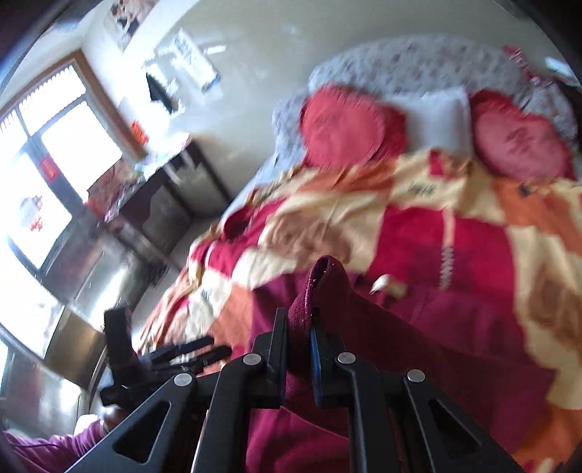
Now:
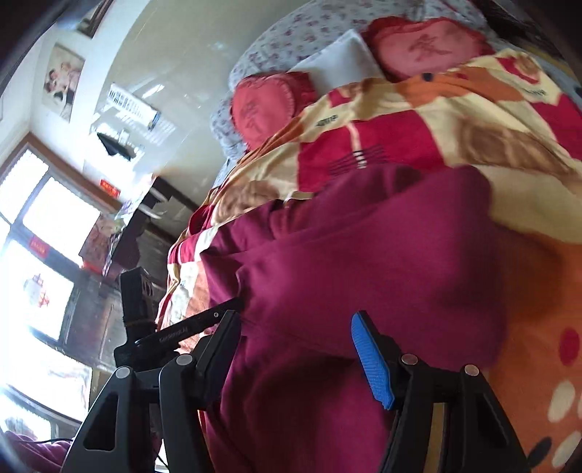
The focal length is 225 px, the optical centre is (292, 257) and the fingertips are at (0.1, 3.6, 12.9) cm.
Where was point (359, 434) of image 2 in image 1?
out of view
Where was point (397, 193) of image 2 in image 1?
[487, 347]
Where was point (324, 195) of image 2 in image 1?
[427, 311]
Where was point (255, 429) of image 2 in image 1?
out of view
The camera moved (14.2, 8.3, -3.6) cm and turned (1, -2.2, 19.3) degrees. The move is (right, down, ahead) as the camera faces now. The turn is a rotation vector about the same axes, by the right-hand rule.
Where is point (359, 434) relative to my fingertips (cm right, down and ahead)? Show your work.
Same point in image 1: out of view, so can't triangulate
Depth by eye ≈ 13.4 cm
Right of the camera ≈ 5.4 cm
Down from the camera ≈ 14.3 cm
From the fingertips = (right, down, depth) - fingertips = (5.4, 14.3, 13.4) - (0.1, 3.6, 12.9) = (5.3, 10.7, 0.5) cm
Is that point where the fingertips would close? no
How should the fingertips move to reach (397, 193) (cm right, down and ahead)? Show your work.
Same point in image 1: (487, 347)
Lens distortion: too large to triangulate
Depth by eye ≈ 19.1 cm
Right of the camera ≈ 10.0 cm
Down from the camera ≈ -6.1 cm
From the fingertips = (right, down, depth) - fingertips = (10.0, -6.1, 19.1) - (0.1, 3.6, 12.9) = (9.9, -9.7, 6.2) cm
Is that point where the fingertips would close? no
